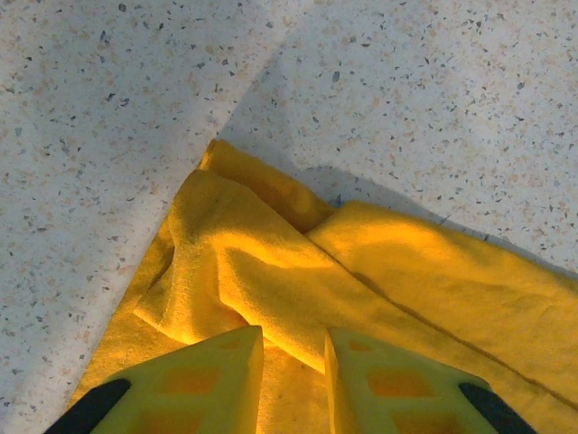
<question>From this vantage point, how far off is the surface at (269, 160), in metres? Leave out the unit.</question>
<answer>0.16</answer>
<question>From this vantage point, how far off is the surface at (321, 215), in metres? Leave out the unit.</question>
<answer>0.15</answer>
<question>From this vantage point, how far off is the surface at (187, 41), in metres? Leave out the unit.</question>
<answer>0.16</answer>
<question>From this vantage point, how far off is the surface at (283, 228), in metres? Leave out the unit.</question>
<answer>0.13</answer>
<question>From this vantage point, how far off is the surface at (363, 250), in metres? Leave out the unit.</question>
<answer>0.15</answer>
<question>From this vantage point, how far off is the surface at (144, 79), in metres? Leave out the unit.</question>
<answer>0.15</answer>
